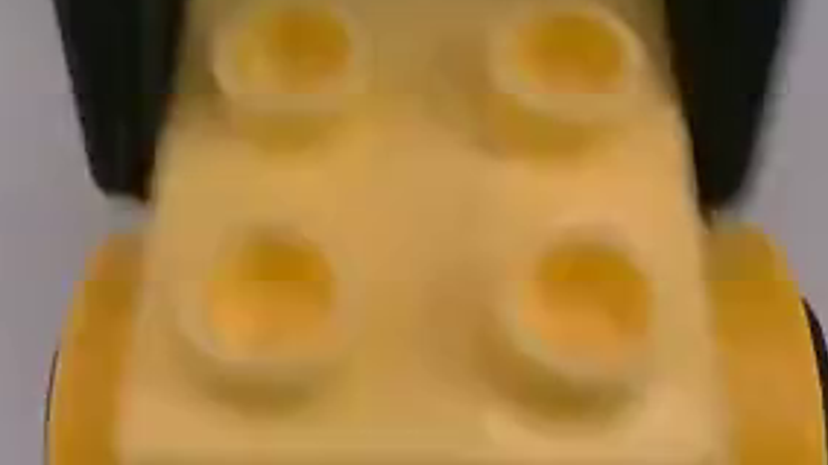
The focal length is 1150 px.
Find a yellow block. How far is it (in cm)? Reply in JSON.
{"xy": [422, 346], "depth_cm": 6.5}
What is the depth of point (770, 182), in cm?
13.2
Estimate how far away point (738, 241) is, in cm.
9.2
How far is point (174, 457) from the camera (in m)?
0.062
